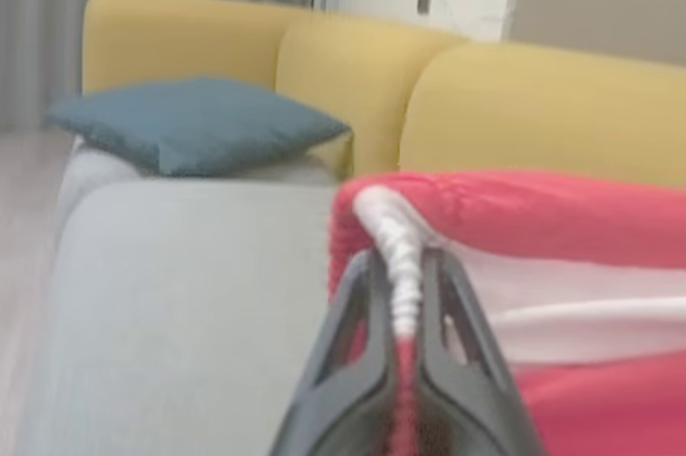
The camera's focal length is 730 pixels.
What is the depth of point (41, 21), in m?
3.123
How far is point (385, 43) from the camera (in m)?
1.618
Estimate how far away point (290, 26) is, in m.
2.506
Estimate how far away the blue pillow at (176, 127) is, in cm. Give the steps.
Real span: about 59.7 cm
Edge pixels: (63, 127), (348, 127)
Apparent span = 348 - 63 = 285 px
Depth = focal length * real span / apparent span = 730 * 59.7 / 285 = 152.9 cm
